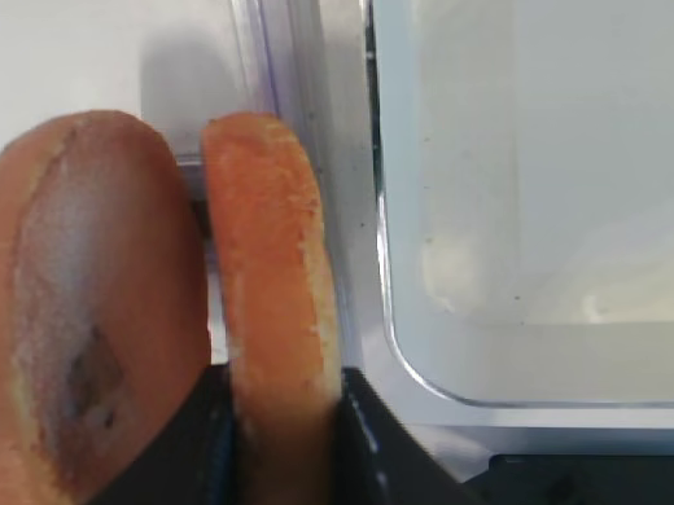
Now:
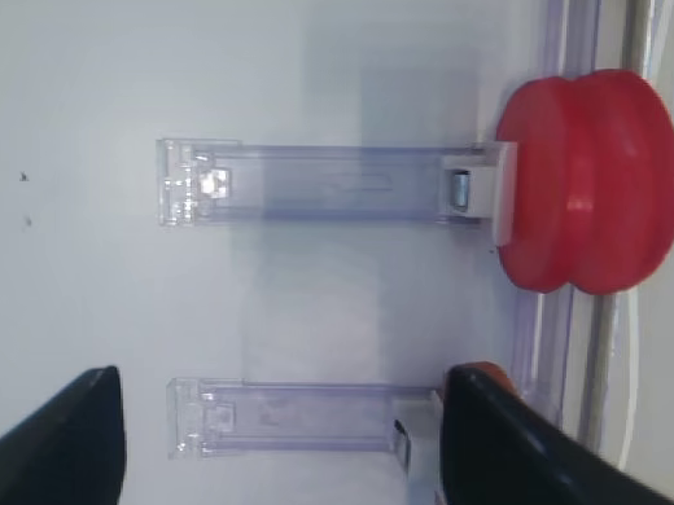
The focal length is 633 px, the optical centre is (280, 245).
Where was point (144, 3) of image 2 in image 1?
out of view
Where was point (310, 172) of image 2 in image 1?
out of view
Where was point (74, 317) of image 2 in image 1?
out of view
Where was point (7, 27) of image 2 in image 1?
out of view
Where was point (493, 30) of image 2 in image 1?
out of view
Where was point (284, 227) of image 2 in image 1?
out of view
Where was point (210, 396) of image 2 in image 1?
out of view
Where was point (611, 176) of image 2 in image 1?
out of view
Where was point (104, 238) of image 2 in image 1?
out of view
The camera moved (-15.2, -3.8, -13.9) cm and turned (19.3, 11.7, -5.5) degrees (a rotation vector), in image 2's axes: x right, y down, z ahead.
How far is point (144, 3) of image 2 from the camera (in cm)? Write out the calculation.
Same point in image 1: out of view, so can't triangulate
Depth ≈ 27.4 cm
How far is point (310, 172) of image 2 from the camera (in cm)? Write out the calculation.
Same point in image 1: out of view, so can't triangulate
Depth ≈ 28.8 cm
